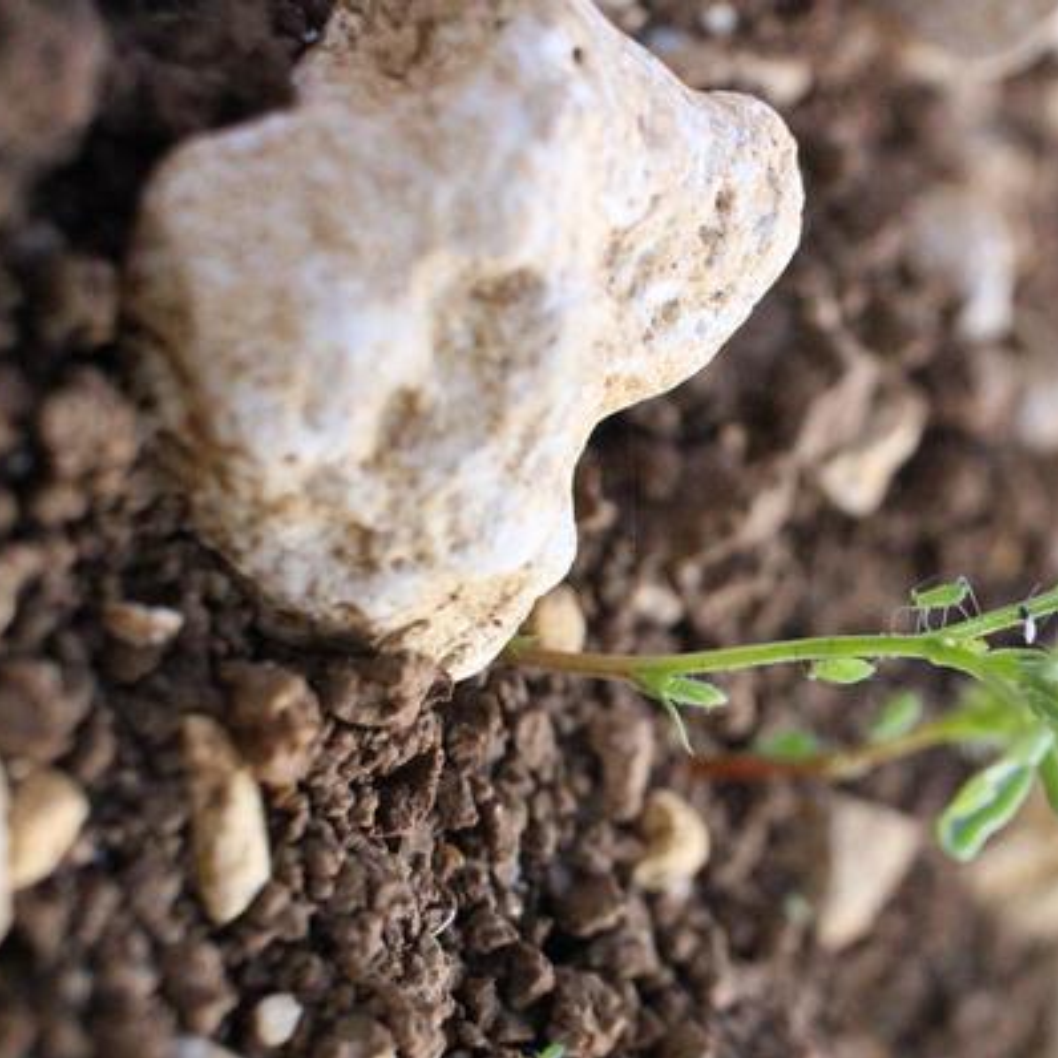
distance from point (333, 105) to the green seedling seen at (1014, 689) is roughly 3.4in
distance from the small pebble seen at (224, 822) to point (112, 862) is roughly 0.4in
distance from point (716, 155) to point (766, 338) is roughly 2.3in
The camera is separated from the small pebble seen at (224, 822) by 9.9in.
